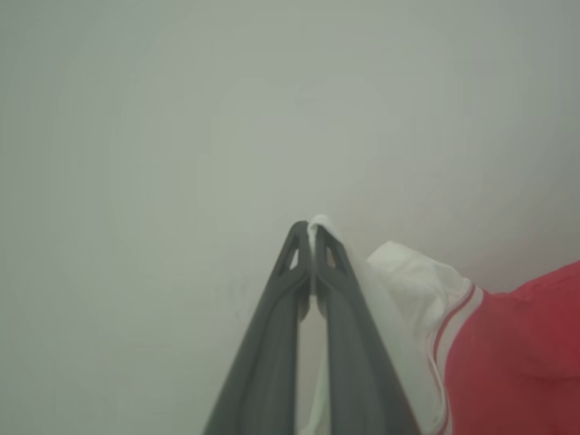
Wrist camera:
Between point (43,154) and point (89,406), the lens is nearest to point (43,154).
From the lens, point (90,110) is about 265 millimeters away.
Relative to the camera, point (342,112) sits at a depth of 294 millimeters.
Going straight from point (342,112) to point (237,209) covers 144 millimeters.
